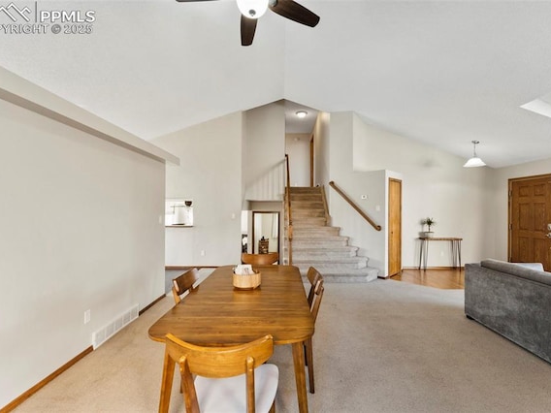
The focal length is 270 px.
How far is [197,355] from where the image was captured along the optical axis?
3.44ft

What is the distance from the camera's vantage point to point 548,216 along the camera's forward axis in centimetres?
504

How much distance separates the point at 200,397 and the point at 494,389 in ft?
7.02

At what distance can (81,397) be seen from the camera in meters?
1.94

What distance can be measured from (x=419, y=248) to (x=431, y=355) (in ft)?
14.1

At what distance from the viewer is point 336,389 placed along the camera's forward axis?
1966 mm

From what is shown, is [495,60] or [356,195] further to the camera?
[356,195]

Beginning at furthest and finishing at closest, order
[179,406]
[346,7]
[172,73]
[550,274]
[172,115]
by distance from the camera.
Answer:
[172,115], [172,73], [346,7], [550,274], [179,406]

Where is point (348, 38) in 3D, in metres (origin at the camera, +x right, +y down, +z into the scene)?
(0.96, -2.19, 3.45)

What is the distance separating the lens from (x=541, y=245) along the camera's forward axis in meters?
5.17

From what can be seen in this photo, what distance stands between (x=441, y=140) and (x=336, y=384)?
5601mm

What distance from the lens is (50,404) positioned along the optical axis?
6.16 feet

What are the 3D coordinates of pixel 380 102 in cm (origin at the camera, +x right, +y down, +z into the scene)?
(198, -195, 494)

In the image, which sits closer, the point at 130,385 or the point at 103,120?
the point at 130,385

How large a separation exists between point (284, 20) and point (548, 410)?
4398mm

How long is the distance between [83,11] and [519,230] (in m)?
8.05

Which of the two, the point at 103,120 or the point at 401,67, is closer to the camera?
the point at 103,120

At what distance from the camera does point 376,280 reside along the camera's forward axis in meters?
5.07

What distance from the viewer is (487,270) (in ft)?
9.78

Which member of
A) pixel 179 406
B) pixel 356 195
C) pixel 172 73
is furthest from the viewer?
pixel 356 195

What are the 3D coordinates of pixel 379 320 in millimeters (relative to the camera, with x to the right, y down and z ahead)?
(1280, 1394, 3227)

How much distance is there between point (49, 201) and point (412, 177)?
6.57 metres

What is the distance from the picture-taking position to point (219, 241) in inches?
249
